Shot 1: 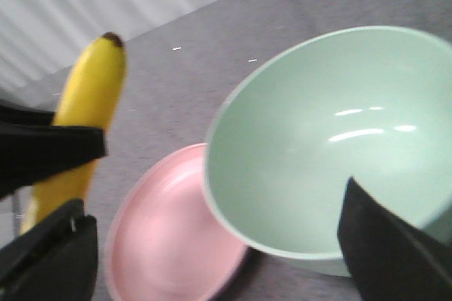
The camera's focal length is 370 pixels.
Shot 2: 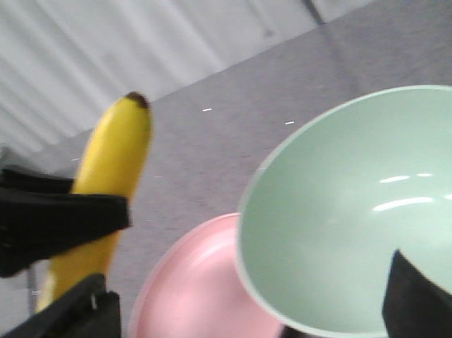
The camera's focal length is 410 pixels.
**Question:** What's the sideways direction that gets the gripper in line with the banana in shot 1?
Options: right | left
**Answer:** left

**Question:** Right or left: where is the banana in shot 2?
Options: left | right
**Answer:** left

